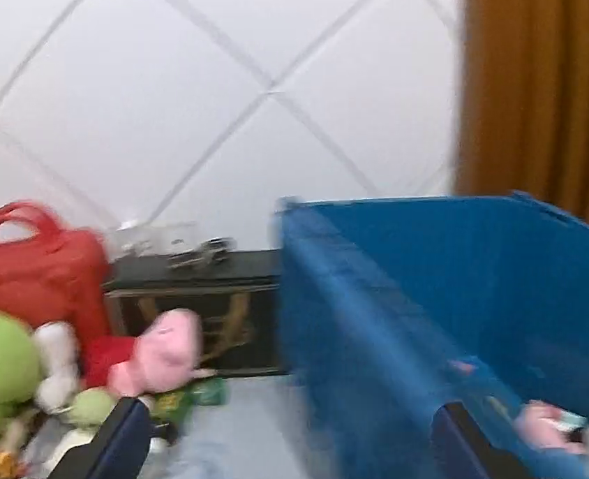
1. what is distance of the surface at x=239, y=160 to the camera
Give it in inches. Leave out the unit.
33.8
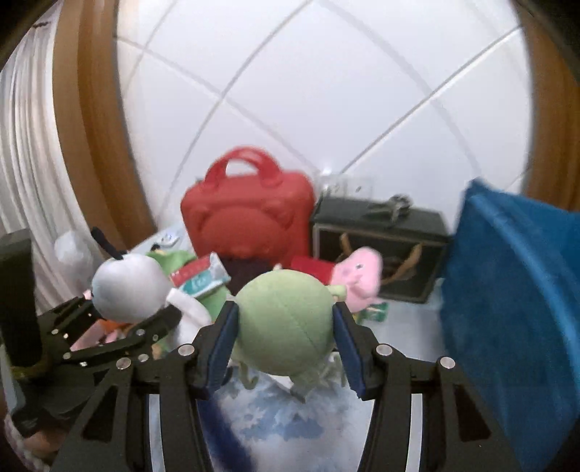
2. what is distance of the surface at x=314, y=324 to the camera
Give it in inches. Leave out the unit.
4.3
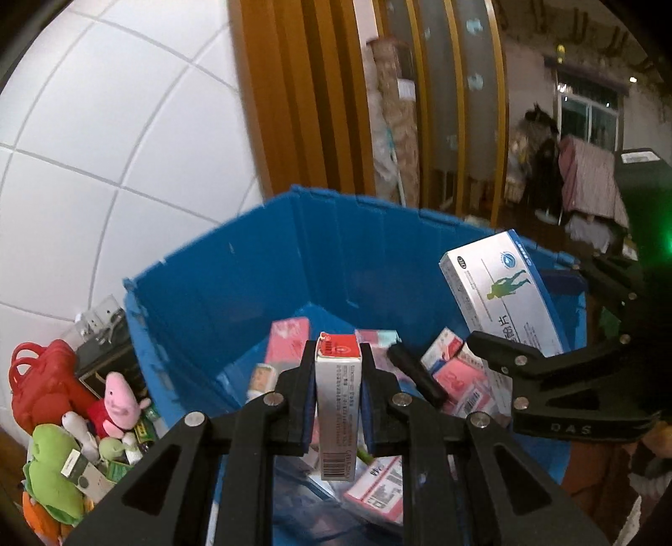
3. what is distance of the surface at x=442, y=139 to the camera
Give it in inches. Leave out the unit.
44.7
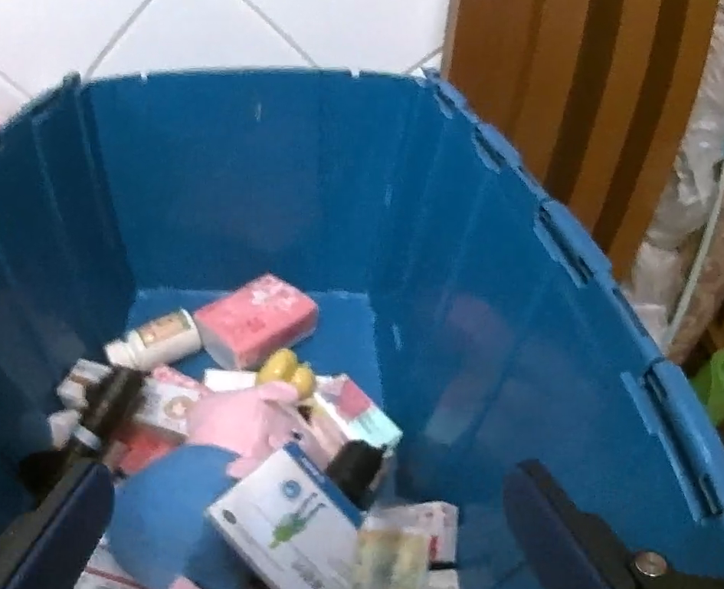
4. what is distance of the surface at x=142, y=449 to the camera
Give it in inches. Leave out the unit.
13.9
